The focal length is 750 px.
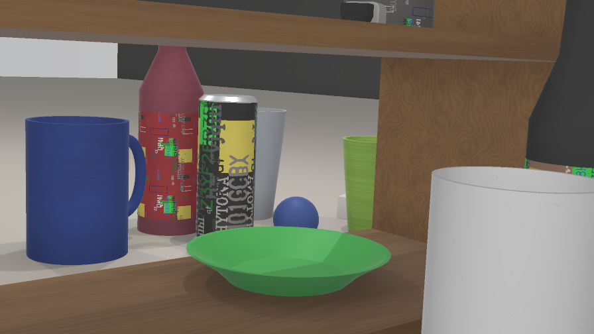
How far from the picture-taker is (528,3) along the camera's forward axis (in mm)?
569

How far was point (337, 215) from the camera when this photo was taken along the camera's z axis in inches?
32.39

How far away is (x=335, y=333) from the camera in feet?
1.409

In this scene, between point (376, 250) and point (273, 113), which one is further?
point (273, 113)

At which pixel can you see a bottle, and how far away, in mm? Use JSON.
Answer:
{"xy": [169, 144], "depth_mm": 697}

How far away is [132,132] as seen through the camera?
1.647 metres

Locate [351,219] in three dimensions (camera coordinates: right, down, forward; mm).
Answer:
(54, 52, 747)

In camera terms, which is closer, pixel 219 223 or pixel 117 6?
pixel 117 6

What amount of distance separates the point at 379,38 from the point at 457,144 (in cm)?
24.4

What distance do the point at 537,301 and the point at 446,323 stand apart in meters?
0.046

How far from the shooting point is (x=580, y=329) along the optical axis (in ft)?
1.158

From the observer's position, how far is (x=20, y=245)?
25.64 inches

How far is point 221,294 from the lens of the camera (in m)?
0.491

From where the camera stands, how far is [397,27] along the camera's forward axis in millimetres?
413

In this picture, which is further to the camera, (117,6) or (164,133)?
(164,133)

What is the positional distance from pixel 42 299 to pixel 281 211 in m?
0.266

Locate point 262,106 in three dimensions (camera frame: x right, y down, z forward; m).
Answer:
(-0.130, -0.227, 2.821)

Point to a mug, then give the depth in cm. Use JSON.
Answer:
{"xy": [79, 188], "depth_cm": 59.0}

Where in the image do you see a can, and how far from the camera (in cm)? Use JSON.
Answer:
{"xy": [226, 162], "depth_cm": 66.5}

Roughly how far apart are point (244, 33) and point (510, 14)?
0.304 metres
